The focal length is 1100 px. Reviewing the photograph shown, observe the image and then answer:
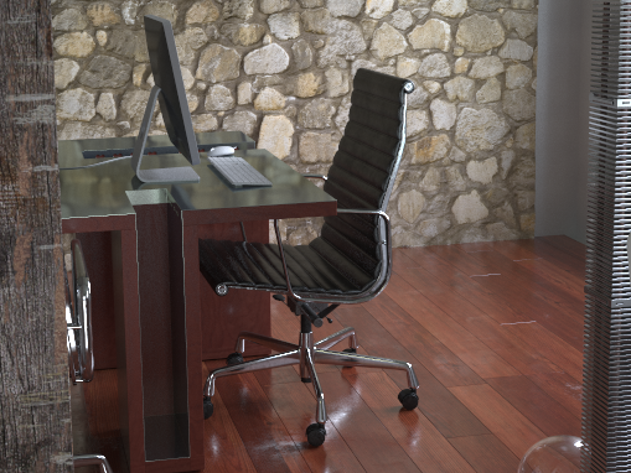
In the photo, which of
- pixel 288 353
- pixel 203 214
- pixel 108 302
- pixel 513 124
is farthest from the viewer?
pixel 513 124

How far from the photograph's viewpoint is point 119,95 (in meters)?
4.82

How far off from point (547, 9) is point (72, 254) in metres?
3.33

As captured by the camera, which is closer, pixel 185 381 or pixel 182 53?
pixel 185 381

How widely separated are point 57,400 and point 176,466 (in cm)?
99

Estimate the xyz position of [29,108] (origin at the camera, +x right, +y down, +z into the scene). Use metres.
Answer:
(-0.52, -0.23, 1.94)

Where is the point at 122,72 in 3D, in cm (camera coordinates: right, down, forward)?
(-86, -73, 480)

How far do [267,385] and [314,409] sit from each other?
24 centimetres

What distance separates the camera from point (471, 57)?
522cm

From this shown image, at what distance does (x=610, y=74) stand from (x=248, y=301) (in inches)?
75.7

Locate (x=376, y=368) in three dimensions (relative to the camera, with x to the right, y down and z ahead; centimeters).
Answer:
(20, 44, 382)

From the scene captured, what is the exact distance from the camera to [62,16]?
4667mm

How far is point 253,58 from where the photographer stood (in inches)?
194

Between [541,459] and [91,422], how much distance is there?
1.43m

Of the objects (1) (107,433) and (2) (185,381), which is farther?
(1) (107,433)

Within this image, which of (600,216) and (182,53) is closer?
(600,216)

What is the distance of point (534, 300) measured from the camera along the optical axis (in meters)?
4.56

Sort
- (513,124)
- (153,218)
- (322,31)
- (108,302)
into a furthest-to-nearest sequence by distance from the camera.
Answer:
(513,124) > (322,31) > (108,302) > (153,218)

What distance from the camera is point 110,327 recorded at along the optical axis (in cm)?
375

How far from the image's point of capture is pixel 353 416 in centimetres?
342

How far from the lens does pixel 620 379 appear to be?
229cm

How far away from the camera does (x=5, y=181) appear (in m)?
1.96

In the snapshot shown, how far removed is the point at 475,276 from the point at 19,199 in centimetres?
316
